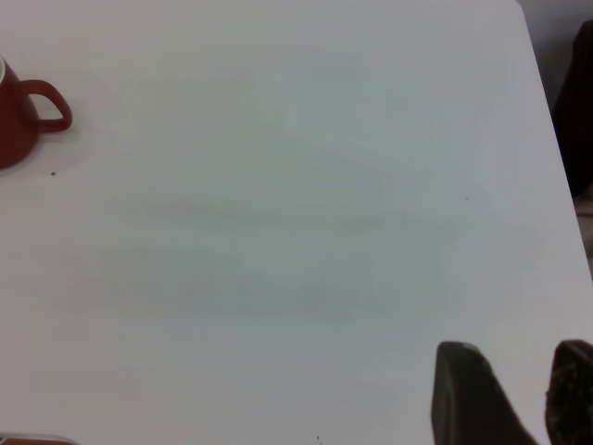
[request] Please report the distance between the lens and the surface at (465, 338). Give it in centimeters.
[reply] approx. 48.1 cm
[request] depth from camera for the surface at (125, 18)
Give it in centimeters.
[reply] approx. 65.2 cm
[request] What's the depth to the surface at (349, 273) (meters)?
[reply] approx. 0.506 m
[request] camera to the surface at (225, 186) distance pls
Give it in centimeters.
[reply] approx. 54.6 cm
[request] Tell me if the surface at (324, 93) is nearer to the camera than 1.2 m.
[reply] yes
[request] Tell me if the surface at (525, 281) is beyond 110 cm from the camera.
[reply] no
